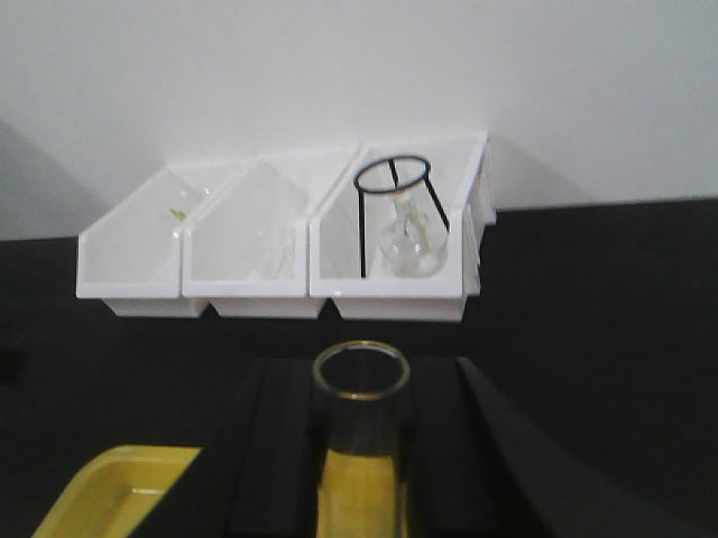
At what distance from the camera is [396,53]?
620 millimetres

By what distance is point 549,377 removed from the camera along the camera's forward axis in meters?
0.463

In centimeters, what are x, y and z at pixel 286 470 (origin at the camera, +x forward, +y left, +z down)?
(7.9, 1.0, 3.1)

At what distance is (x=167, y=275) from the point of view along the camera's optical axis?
0.762m

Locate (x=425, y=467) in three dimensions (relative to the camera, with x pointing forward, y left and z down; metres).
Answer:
(0.082, -0.010, 0.032)

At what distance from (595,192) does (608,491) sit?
632mm

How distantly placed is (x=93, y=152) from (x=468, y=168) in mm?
590

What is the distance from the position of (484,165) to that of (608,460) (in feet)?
1.105

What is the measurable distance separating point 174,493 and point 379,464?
3.6cm

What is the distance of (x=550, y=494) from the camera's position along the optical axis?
0.069 metres

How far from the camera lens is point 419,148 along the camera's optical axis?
667 mm

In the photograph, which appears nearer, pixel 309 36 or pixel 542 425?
pixel 542 425

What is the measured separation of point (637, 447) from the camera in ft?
1.288

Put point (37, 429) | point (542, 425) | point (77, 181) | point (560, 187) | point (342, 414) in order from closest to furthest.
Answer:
point (342, 414) → point (542, 425) → point (37, 429) → point (560, 187) → point (77, 181)

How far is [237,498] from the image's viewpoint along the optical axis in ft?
0.240

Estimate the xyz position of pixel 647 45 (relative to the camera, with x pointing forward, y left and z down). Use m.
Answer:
(0.543, -0.282, -0.201)

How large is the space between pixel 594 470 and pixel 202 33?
619 mm

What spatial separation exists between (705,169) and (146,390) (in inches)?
25.00

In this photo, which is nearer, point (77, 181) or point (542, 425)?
point (542, 425)

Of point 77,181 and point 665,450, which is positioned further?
point 77,181

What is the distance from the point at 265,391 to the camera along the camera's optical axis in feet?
0.331

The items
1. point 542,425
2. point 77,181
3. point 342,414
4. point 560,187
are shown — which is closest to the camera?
point 342,414

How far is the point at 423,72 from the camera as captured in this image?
624 mm
